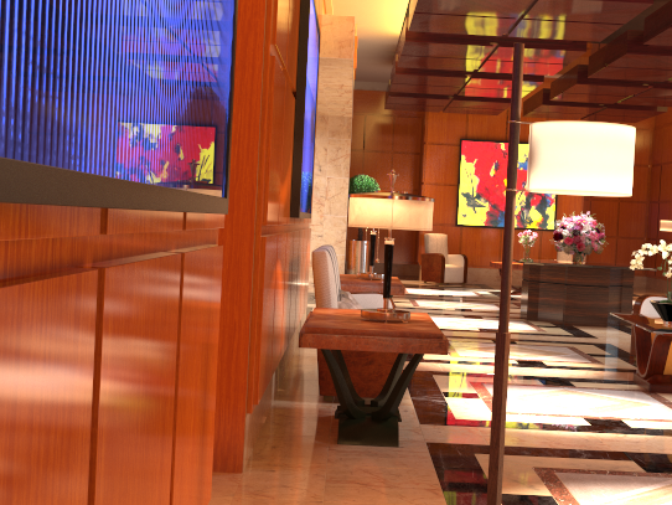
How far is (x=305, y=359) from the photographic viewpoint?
29.0 ft

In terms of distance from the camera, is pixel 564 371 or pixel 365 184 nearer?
pixel 564 371

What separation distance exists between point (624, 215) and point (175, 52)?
23009mm

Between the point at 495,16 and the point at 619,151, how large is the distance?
852 centimetres

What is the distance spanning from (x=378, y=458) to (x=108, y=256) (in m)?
3.64

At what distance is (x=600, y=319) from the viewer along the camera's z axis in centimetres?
1322

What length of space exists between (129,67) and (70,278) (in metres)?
0.30

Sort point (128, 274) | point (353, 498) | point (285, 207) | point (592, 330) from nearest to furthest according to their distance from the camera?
point (128, 274), point (353, 498), point (285, 207), point (592, 330)

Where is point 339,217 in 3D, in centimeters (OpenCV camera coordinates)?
(5, -54, 1713)

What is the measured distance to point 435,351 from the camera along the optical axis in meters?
5.31

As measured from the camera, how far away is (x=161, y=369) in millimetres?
2257

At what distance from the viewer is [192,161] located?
7.16 ft

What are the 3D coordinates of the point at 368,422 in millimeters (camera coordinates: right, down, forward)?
(171, 879, 5684)

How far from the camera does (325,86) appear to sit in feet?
43.6

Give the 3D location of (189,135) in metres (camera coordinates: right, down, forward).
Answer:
(-0.28, -0.22, 2.12)

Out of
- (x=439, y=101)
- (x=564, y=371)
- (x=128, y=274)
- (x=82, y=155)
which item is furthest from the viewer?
(x=439, y=101)

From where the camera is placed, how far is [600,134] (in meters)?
2.99

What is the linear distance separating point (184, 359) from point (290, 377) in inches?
207

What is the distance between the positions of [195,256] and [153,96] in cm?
97

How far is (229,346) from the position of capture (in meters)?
4.83

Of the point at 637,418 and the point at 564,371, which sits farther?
the point at 564,371

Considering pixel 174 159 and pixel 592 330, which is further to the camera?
pixel 592 330

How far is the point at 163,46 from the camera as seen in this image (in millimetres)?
1788
